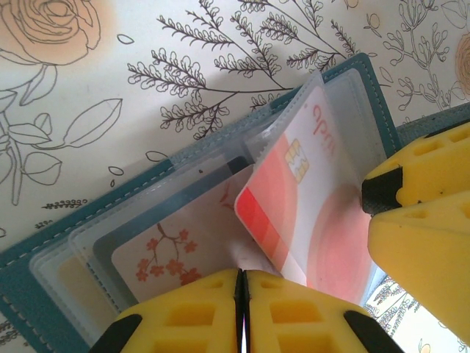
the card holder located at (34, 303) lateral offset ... Left: 5.9cm.
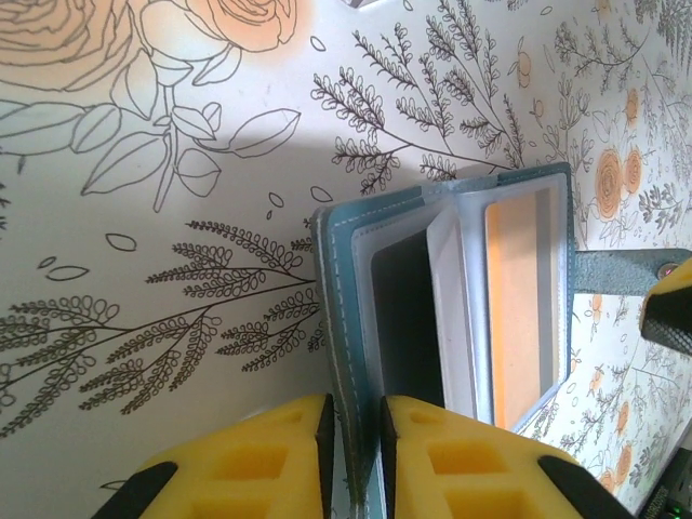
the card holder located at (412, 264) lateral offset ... Right: 1.3cm.
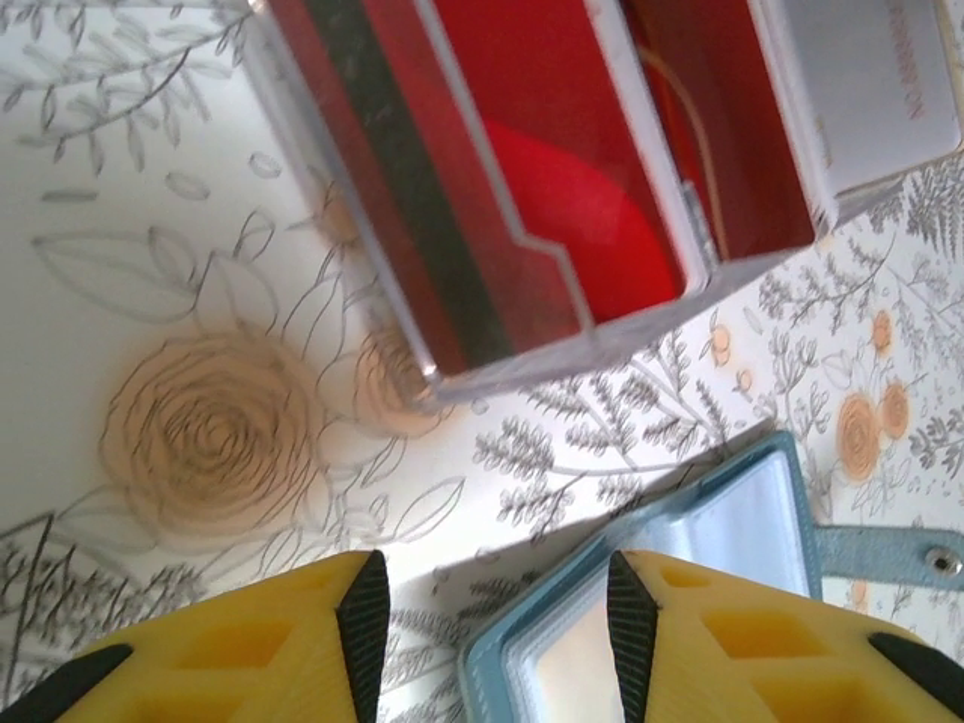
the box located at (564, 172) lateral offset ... Right: 1.2cm.
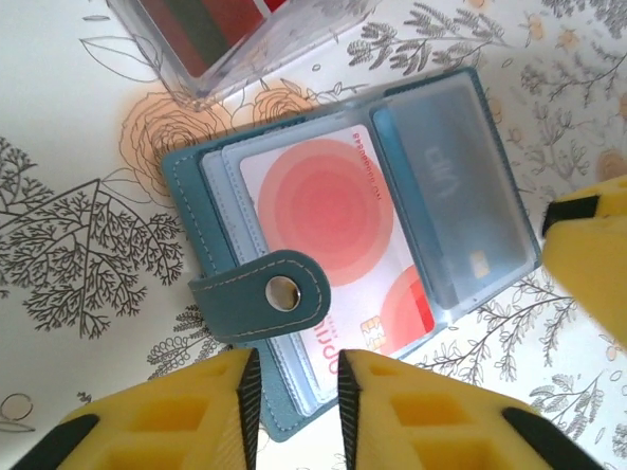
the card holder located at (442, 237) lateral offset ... Right: 6.0cm.
